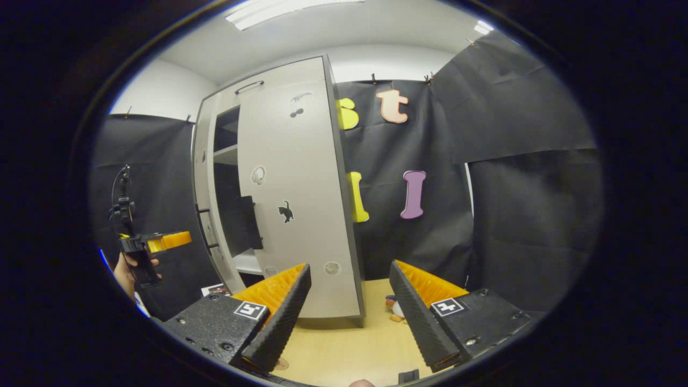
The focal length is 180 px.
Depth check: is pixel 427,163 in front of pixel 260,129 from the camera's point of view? no
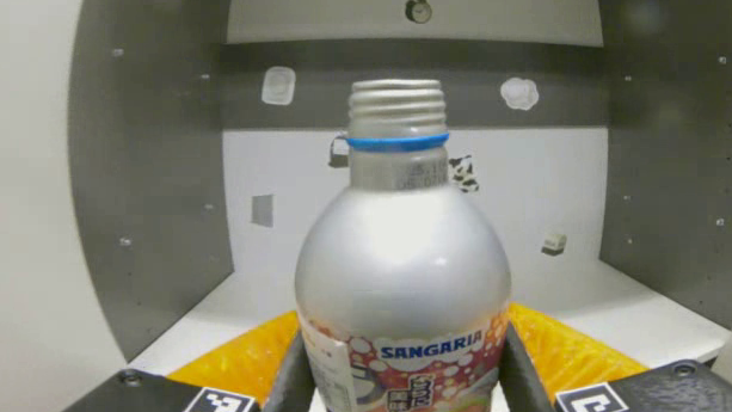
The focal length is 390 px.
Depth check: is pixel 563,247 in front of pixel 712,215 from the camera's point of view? no
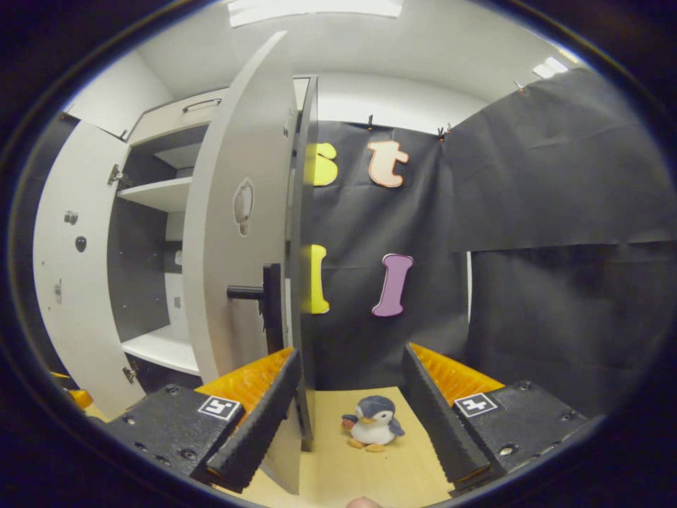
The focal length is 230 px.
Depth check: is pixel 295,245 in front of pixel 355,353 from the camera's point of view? yes
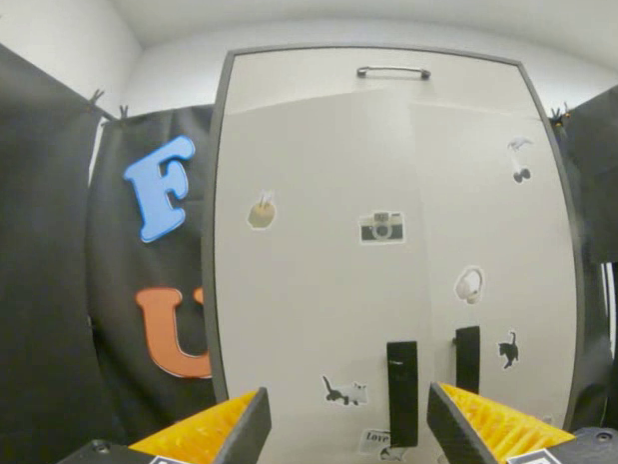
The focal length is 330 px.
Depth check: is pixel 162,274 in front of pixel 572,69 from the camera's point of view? yes
